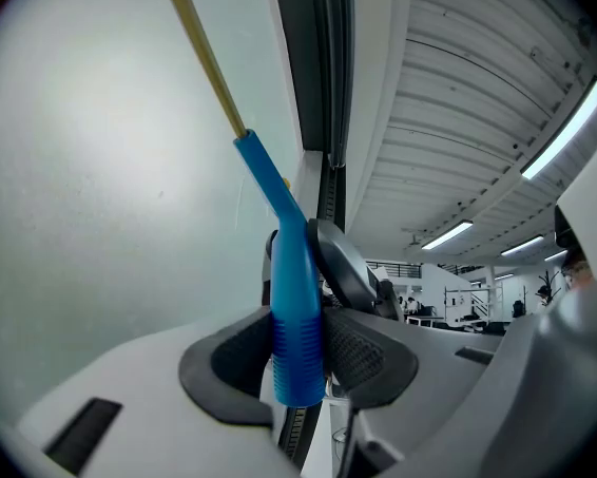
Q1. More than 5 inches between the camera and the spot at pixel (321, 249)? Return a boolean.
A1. False

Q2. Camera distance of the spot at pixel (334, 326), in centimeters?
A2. 7.9 centimeters

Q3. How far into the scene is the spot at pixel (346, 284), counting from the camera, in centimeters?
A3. 11.1 centimeters

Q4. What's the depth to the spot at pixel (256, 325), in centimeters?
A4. 7.5 centimeters

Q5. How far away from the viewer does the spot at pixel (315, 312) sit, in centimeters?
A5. 8.9 centimeters

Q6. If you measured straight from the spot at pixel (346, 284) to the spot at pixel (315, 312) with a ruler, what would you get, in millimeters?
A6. 35 millimeters

